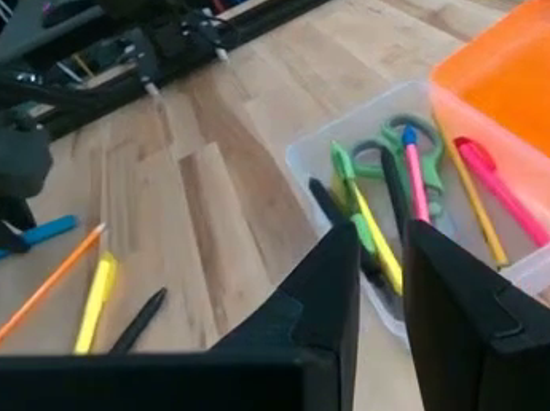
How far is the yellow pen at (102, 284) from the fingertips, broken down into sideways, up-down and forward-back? Left by 18.7 centimetres, then down by 18.4 centimetres, then forward by 24.6 centimetres
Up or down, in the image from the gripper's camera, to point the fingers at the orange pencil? Down
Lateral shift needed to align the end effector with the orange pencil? Left by 23.0 centimetres
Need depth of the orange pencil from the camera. 47.1 centimetres
